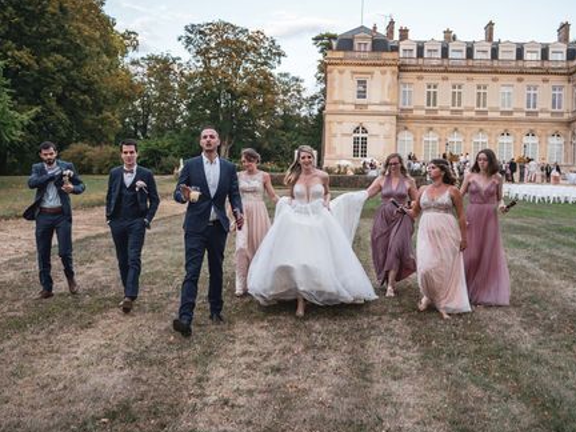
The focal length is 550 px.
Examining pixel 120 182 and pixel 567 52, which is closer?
pixel 120 182

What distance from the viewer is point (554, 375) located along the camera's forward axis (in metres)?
4.64

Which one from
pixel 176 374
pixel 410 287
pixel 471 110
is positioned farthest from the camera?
pixel 471 110

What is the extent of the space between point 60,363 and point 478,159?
5455 millimetres

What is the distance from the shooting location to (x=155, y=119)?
172 feet

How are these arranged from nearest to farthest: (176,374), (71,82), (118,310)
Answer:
(176,374) → (118,310) → (71,82)

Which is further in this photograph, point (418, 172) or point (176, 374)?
point (418, 172)

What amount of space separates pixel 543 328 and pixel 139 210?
474 cm

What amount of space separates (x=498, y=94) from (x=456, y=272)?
45.1m

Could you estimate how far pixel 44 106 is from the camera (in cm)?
3125

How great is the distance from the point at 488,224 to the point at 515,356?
2.45 m

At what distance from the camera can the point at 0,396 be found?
13.7 ft

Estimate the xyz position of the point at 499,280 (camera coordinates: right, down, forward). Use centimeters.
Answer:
(269, 82, 701)

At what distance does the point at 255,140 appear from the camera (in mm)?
51516

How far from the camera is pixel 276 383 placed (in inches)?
176

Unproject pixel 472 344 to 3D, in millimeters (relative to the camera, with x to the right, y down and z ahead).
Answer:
(1814, 1261, 5422)

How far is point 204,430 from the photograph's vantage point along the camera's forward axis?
12.2ft

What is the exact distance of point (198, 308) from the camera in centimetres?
668

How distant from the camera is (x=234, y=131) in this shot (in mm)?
50373

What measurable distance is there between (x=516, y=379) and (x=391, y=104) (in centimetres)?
4336

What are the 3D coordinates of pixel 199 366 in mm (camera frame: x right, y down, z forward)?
(-765, 1295, 4815)

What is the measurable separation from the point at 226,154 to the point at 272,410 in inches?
1819

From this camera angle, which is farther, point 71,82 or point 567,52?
point 567,52
